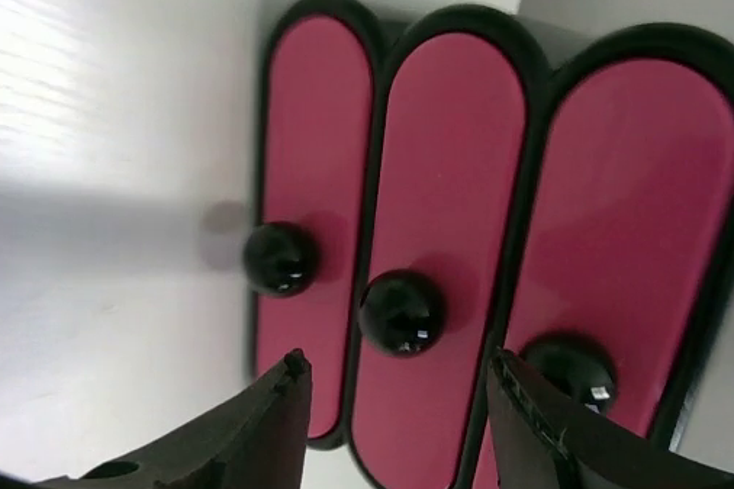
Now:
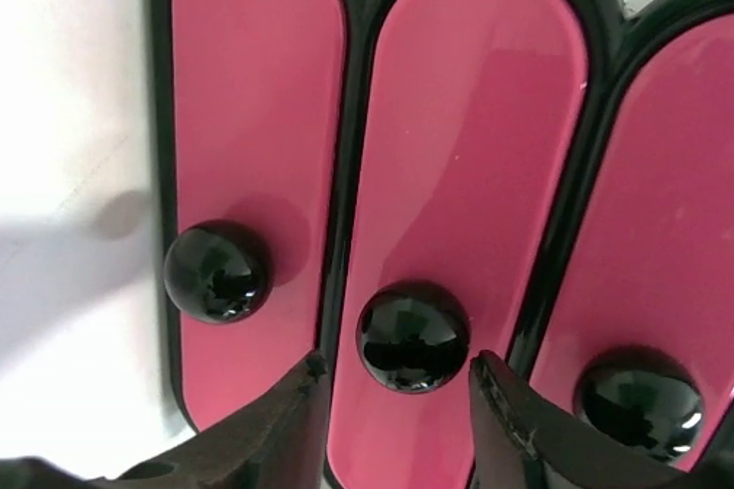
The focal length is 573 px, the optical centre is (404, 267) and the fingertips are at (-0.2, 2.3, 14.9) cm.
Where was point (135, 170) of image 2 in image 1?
[239, 187]
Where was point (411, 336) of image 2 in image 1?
[398, 311]
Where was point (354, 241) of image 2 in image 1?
[374, 241]
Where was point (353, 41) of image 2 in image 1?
[376, 97]
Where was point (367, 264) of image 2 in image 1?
[382, 260]
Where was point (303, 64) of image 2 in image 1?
[346, 114]
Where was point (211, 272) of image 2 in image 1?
[272, 256]
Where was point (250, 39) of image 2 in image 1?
[315, 98]
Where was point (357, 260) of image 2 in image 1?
[375, 257]
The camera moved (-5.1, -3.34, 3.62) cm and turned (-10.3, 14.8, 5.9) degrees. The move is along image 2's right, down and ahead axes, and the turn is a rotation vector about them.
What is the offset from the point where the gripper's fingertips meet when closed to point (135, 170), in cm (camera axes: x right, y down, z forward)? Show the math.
Same point in image 1: (239, 187)
Lens distortion: small
With the camera's turn undone = (239, 187) rotated by (10.3, -14.8, -5.9) degrees = (35, 90)
Parallax in x = 35 - 135 = -100 px
Pixels from centre = 35 - 404 = -369 px
Depth = (focal length * move right - pixels from centre * move ahead) / parallax = (573 * (-5.1) - (-369) * 3.62) / (-100) = (-2922.3 - (-1335.78)) / (-100) = -1586.52 / (-100) = 15.9 cm
Right of the camera = (x - centre x) * depth / focal length = (135 - 404) * 15.9 / 573 = -7.5 cm
Down from the camera = (y - centre y) * depth / focal length = (170 - 267) * 15.9 / 573 = -2.7 cm
From the fingertips = (right, down, depth) - fingertips = (-7.5, -2.7, 15.9) - (-0.2, 2.3, 14.9) = (-7.3, -5.0, 1.0) cm
Would the fingertips close on that exact spot? no
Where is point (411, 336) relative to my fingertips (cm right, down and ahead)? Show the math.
Same point in image 1: (398, 311)
Lens distortion: small
With the camera's turn undone = (398, 311) rotated by (10.3, -14.8, -5.9) degrees = (245, 215)
Parallax in x = 245 - 411 = -166 px
Pixels from centre = 245 - 404 = -159 px
Depth = (focal length * move right - pixels from centre * move ahead) / parallax = (573 * (-5.1) - (-159) * 3.62) / (-166) = (-2922.3 - (-575.58)) / (-166) = -2346.72 / (-166) = 14.1 cm
Right of the camera = (x - centre x) * depth / focal length = (411 - 404) * 14.1 / 573 = 0.2 cm
Down from the camera = (y - centre y) * depth / focal length = (336 - 267) * 14.1 / 573 = 1.7 cm
From the fingertips = (right, down, depth) - fingertips = (0.2, 1.7, 14.1) - (-0.2, 2.3, 14.9) = (0.4, -0.6, -0.8) cm
Would the fingertips close on that exact spot? yes
